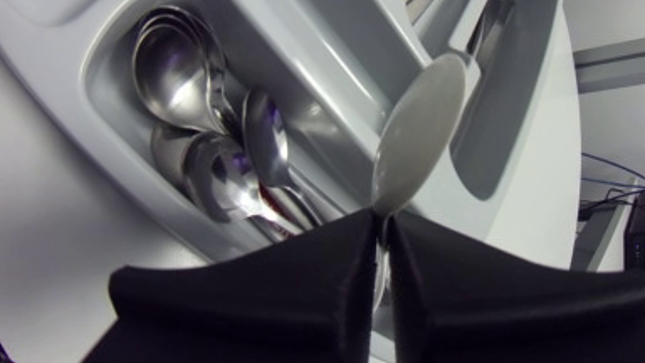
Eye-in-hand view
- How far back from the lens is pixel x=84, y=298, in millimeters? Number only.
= 121
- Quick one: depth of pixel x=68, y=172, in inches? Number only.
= 5
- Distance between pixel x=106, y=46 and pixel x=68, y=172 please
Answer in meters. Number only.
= 0.05
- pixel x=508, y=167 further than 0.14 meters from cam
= Yep.
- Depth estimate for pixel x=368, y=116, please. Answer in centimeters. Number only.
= 19
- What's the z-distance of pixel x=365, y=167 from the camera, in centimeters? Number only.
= 16
